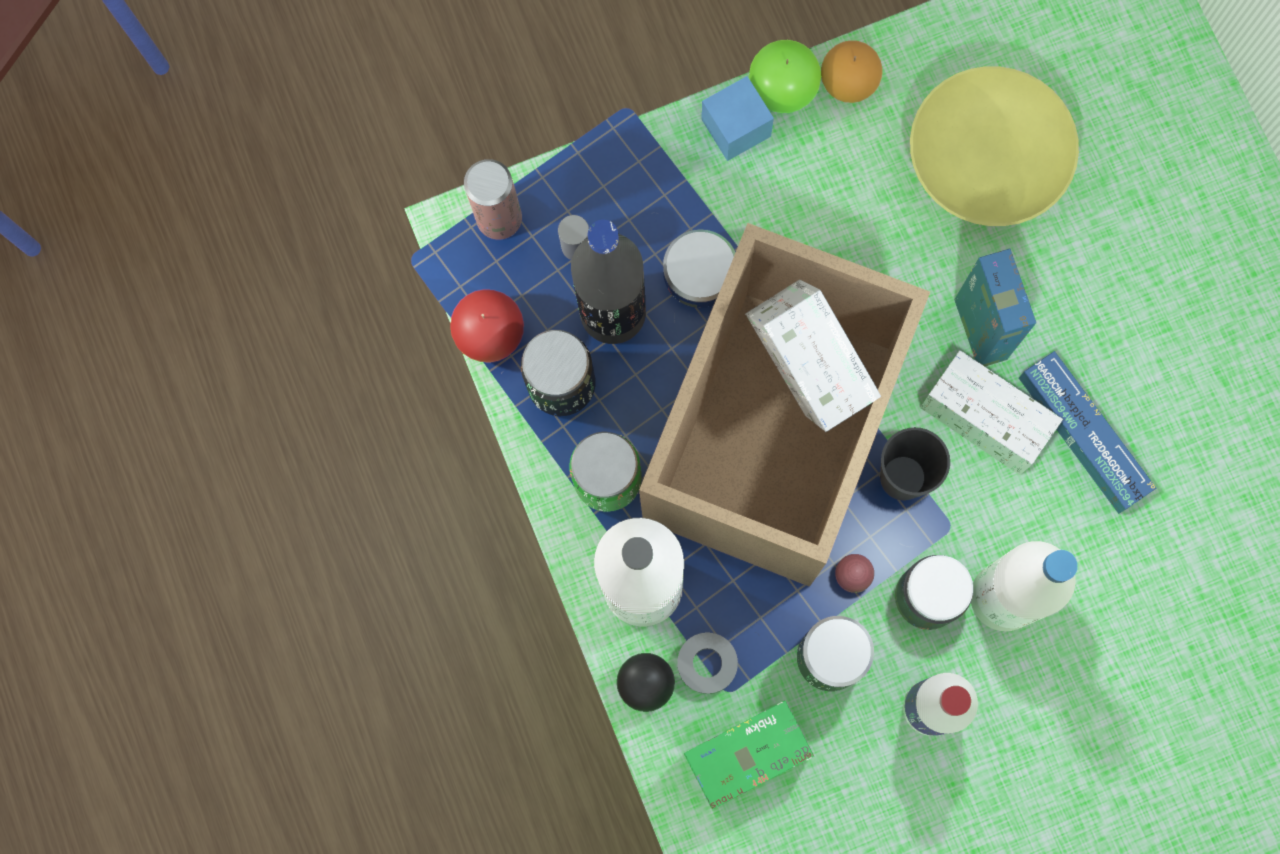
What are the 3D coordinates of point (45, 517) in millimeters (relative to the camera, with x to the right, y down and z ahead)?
(-972, 148, 2940)

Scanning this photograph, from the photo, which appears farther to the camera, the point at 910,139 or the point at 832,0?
the point at 832,0

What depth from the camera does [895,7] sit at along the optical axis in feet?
10.11

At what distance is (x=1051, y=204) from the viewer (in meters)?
2.03

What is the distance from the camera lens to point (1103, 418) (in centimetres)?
199.6

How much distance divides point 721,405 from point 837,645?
1.051 feet

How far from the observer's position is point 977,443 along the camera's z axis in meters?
2.02

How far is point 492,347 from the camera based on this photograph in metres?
2.00

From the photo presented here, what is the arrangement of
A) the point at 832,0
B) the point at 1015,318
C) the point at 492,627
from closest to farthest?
the point at 1015,318
the point at 492,627
the point at 832,0

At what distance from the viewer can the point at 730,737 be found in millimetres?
1898

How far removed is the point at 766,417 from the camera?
6.678 ft

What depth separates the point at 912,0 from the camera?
308.4 cm

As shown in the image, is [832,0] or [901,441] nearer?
[901,441]

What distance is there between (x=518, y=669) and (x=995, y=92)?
1.26 m

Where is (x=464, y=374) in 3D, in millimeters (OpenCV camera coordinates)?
(-290, -87, 2973)

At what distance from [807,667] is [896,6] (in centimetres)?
156.9

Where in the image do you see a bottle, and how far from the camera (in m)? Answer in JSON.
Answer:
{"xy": [640, 571], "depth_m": 1.718}

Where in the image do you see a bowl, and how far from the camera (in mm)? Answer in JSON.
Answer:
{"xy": [994, 146], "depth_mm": 2092}

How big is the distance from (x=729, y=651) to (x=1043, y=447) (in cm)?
40.7
